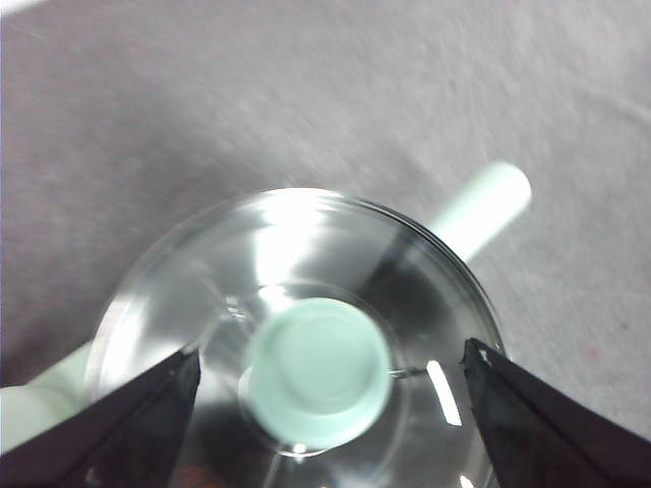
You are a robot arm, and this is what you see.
Relative to the camera, pixel column 608, row 290 sits at a depth of 0.367 m.
Relative to the camera, pixel column 493, row 256 sits at a depth of 0.366 m.
Relative to the camera, pixel column 494, row 138 sits at a depth of 0.411 m.
Relative to the camera, pixel column 112, row 353 sits at a depth of 0.165 m.
Relative to the camera, pixel column 87, row 89 sits at a depth of 0.377 m.
Relative to the camera, pixel column 372, row 406 sits at a depth of 0.151 m.
